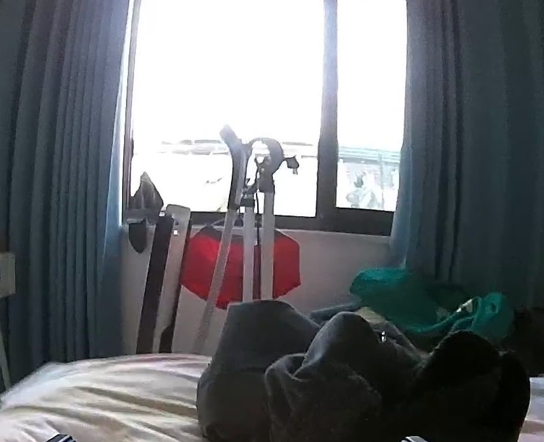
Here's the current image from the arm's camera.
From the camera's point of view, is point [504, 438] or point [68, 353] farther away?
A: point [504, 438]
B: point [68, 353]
B: point [68, 353]
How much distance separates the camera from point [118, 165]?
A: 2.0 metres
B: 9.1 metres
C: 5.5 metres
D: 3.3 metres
A: 2.0 metres
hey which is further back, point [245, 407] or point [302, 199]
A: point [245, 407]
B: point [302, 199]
B: point [302, 199]
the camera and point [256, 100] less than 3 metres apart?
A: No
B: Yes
B: Yes
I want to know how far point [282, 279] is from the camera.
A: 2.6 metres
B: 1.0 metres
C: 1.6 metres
C: 1.6 metres
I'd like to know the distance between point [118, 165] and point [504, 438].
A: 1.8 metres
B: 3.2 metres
A: 1.8 metres
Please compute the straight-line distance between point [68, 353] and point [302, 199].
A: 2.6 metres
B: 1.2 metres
B: 1.2 metres
